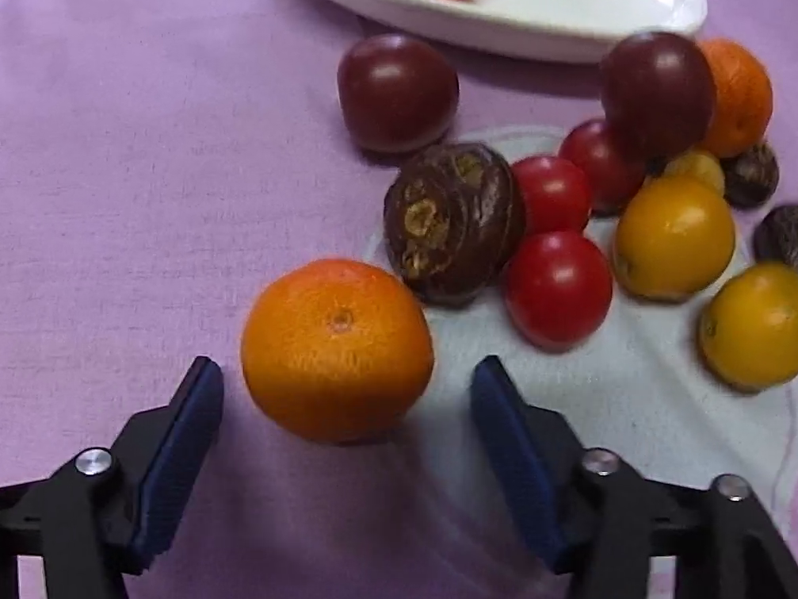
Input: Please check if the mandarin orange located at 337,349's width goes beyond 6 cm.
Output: Nope
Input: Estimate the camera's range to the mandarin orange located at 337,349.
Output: 96 mm
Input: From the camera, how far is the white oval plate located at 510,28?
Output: 156 mm
